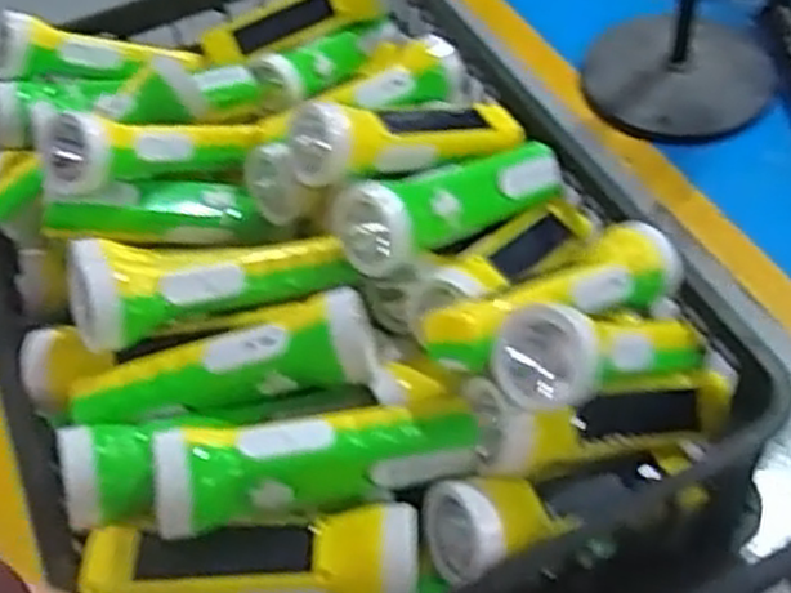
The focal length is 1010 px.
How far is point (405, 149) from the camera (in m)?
0.665
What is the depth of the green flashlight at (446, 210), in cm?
66.5
